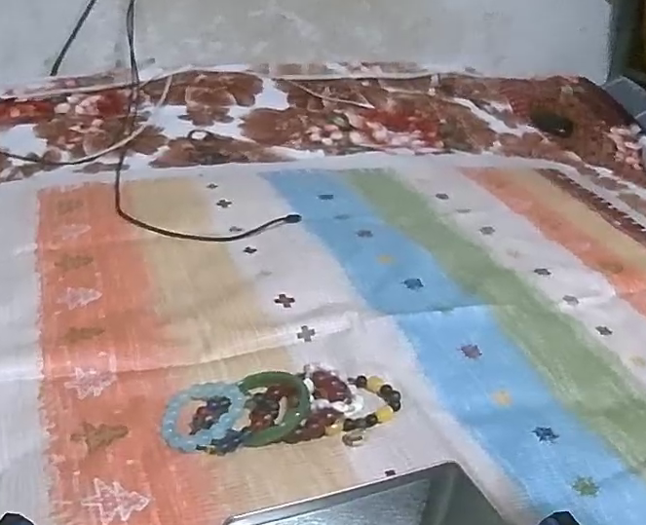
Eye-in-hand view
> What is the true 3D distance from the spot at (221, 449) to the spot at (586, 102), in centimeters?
About 120.0 centimeters, straight-line.
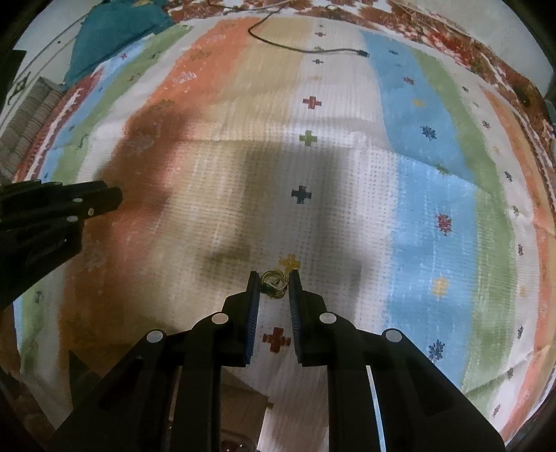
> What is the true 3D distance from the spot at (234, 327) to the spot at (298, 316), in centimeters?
About 2.6 centimeters, straight-line.
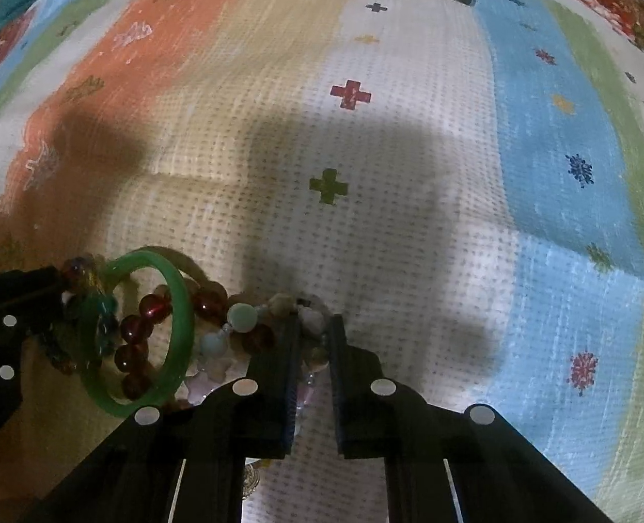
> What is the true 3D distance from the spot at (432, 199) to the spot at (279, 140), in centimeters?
About 7.2 centimeters, straight-line.
